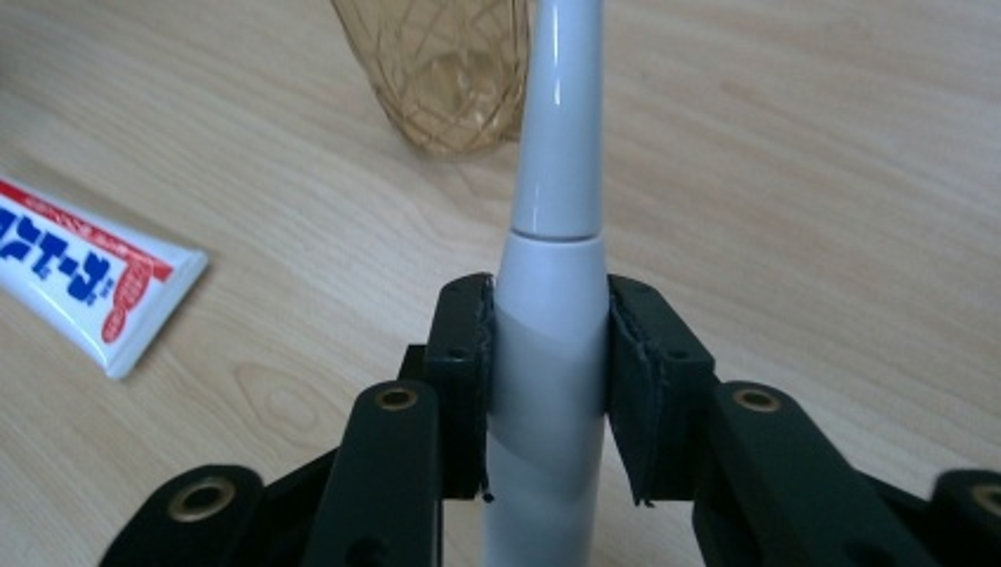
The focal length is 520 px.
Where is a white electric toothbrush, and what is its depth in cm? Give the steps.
Location: (551, 296)
Edge pixels: (497, 281), (606, 286)
Apparent size = √((606 − 497)² + (286 − 281)²) = 109 px
Physical size ≈ 1.9 cm
Depth = focal length × physical size ÷ apparent size = 520 × 1.9 ÷ 109 = 9.1 cm
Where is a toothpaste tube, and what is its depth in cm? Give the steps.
Location: (97, 277)
Edge pixels: (62, 330), (104, 220)
Apparent size = √((104 − 62)² + (330 − 220)²) = 118 px
Physical size ≈ 5.0 cm
Depth = focal length × physical size ÷ apparent size = 520 × 5.0 ÷ 118 = 22.0 cm
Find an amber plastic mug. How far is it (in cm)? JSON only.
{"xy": [440, 50], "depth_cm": 18.8}
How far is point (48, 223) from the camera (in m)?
0.224
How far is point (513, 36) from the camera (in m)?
0.196
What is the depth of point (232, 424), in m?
0.206
